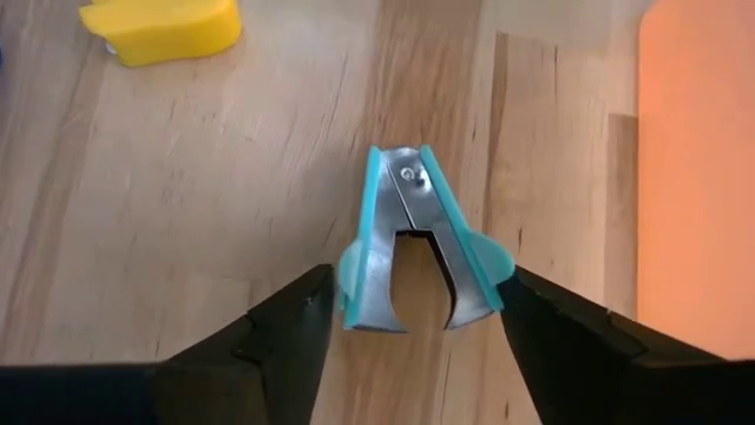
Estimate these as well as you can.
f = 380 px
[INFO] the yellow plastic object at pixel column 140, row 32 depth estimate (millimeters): 104
